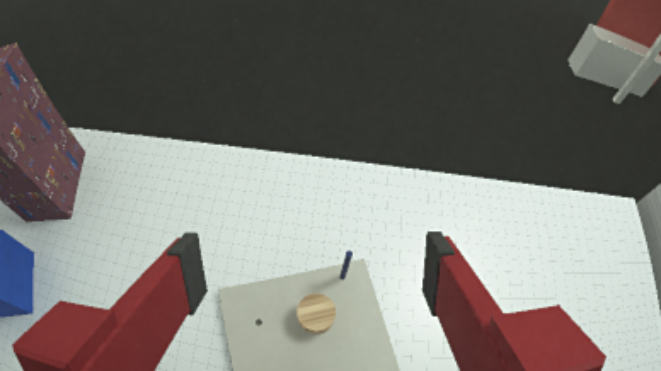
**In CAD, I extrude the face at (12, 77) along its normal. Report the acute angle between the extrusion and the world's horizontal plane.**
0°

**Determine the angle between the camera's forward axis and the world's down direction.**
31°

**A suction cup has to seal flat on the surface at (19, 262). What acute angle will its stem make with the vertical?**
90°

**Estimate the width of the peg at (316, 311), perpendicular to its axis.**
1.3 inches

